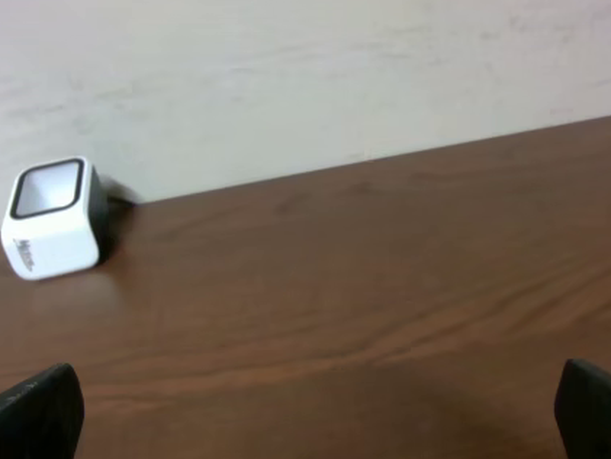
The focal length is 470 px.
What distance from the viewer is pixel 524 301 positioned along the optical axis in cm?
34.2

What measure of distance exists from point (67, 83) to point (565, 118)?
0.63 meters

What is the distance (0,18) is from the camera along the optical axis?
50.9cm

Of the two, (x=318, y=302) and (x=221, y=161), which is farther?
(x=221, y=161)

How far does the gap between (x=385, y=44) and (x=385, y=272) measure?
300mm

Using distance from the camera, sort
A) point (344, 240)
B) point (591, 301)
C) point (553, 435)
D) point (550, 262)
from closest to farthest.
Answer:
point (553, 435), point (591, 301), point (550, 262), point (344, 240)

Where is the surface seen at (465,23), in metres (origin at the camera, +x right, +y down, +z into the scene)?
(0.189, -0.243, 0.554)

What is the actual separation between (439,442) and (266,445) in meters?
0.10

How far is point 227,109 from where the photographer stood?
578 mm

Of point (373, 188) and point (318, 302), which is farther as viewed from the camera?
point (373, 188)

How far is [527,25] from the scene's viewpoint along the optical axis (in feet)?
1.84

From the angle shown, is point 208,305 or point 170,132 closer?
point 208,305

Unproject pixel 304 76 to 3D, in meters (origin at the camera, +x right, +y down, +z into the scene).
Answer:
(-0.001, -0.184, 0.567)

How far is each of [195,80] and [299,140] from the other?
0.475 feet

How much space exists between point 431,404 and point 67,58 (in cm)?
52.1

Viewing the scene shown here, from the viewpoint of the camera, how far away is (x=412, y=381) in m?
0.30

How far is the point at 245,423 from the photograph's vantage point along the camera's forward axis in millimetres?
292

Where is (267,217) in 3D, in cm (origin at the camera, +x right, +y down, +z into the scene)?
(-4.2, -1.4, 53.1)

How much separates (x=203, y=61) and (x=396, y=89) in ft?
0.77

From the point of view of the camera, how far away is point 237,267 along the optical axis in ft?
1.48

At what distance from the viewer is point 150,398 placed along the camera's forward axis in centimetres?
32.5

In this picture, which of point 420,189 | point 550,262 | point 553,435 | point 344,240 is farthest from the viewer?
point 420,189

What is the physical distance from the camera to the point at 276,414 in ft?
0.97
